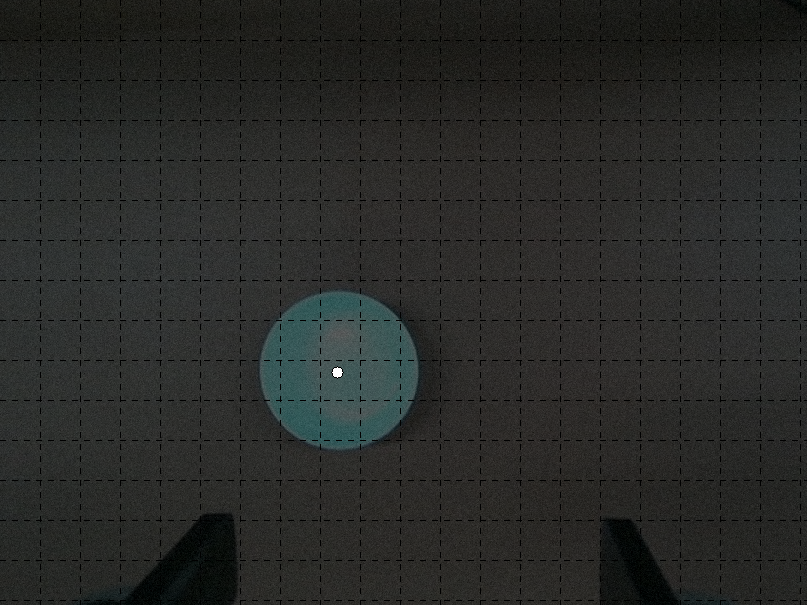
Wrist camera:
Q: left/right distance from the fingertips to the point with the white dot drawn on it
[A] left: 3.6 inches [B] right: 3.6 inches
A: A
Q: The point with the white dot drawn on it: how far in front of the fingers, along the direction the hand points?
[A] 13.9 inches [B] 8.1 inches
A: A
